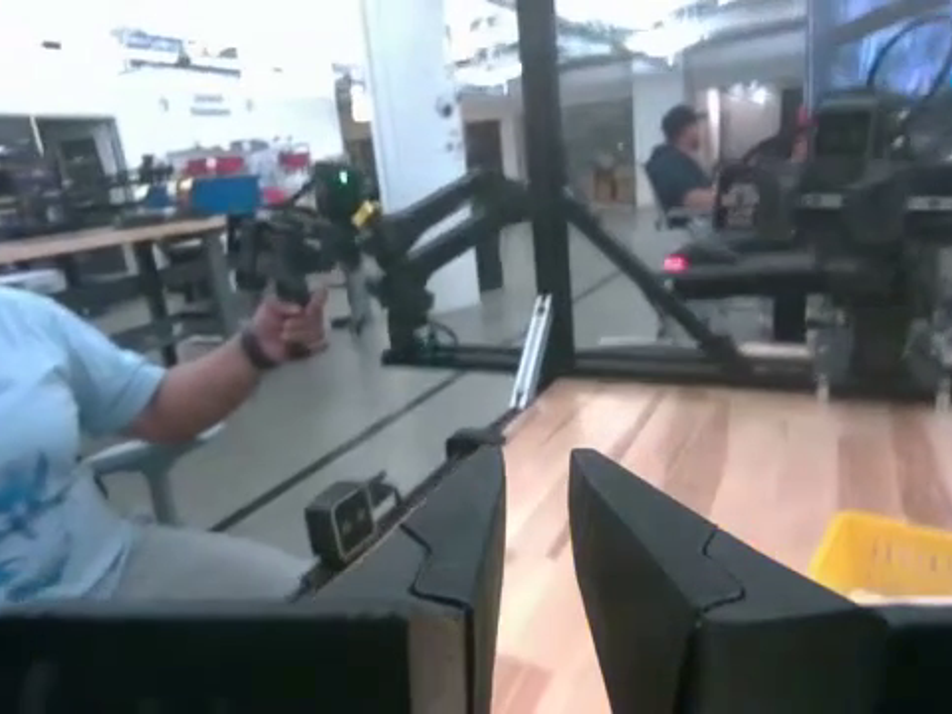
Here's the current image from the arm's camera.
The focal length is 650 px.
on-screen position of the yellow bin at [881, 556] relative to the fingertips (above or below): below
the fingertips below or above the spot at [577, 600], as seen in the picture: above
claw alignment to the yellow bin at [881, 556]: 218 mm to the right; 173 mm down
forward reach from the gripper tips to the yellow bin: 205 mm
